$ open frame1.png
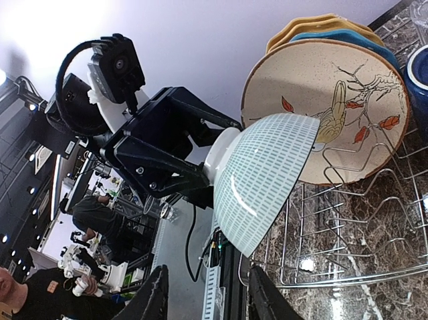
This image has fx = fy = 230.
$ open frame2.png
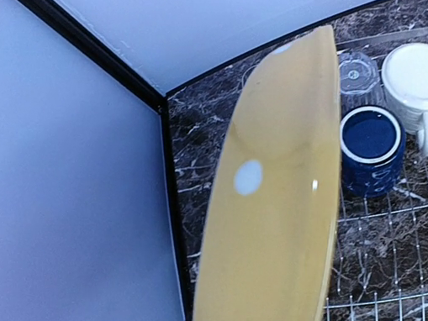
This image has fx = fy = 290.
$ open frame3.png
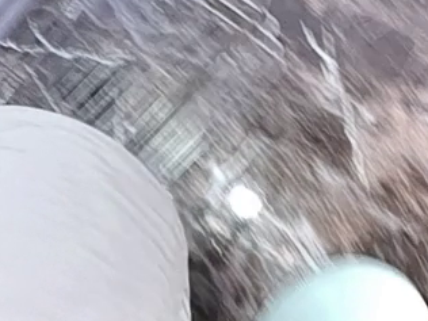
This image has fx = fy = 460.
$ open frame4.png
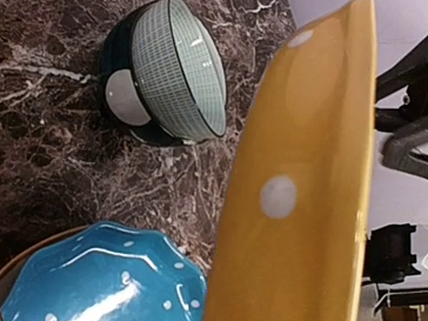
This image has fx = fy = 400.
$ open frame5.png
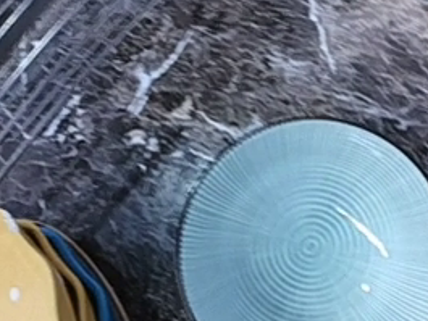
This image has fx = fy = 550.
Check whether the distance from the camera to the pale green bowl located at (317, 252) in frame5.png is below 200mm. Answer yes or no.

no

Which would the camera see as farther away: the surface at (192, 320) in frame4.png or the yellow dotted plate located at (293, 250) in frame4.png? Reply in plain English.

The surface at (192, 320) in frame4.png is the more distant one.

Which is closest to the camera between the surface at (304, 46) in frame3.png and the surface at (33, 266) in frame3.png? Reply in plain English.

Pretty sure it's the surface at (33, 266) in frame3.png.

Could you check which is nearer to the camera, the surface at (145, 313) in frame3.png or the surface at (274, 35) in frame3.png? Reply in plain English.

The surface at (145, 313) in frame3.png is closest.

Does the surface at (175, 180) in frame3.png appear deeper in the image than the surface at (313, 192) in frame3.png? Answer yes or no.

yes

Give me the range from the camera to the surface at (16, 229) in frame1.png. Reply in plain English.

Maybe 3325mm.

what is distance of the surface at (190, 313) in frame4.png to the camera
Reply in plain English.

It's 308mm away.

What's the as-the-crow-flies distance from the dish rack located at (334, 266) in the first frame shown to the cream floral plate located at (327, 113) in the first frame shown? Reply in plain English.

Just about 195mm.

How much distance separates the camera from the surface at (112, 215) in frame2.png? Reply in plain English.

The camera is 418mm from the surface at (112, 215) in frame2.png.

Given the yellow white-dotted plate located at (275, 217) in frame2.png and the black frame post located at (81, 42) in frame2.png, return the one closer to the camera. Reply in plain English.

The nearer one is the yellow white-dotted plate.

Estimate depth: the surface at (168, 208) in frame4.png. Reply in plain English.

The camera is 357mm from the surface at (168, 208) in frame4.png.

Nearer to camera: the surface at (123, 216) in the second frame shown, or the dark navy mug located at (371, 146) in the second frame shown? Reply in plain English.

The dark navy mug located at (371, 146) in the second frame shown, it seems.

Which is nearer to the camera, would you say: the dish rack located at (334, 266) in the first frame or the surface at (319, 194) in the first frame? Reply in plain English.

It looks like the dish rack located at (334, 266) in the first frame is nearer.

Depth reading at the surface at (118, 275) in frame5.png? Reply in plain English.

Depth: 333mm.

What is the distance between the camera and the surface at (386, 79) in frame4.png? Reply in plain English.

Somewhere near 189mm.

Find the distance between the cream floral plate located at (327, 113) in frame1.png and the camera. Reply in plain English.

Maybe 231mm.

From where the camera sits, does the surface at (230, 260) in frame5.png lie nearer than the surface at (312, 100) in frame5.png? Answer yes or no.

yes

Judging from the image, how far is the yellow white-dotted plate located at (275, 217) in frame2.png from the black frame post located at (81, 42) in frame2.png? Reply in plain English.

About 540mm.

